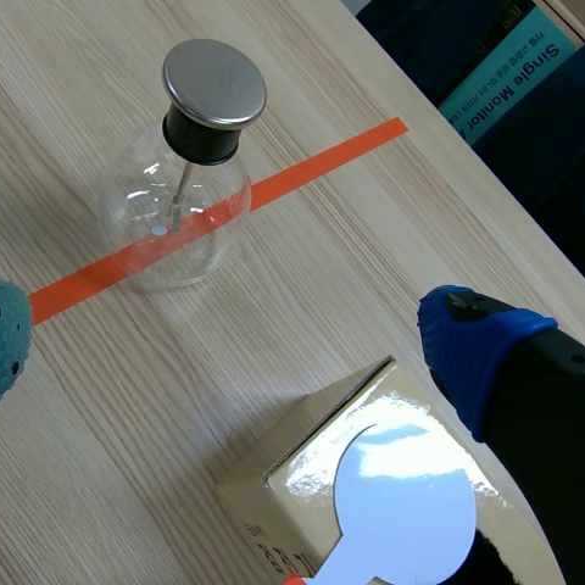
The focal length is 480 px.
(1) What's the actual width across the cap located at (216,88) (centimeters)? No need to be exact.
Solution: 4 centimeters
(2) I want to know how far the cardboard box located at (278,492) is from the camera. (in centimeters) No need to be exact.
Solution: 21 centimeters
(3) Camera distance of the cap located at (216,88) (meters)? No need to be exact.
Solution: 0.22 meters
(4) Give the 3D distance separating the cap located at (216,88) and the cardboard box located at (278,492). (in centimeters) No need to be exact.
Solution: 18 centimeters
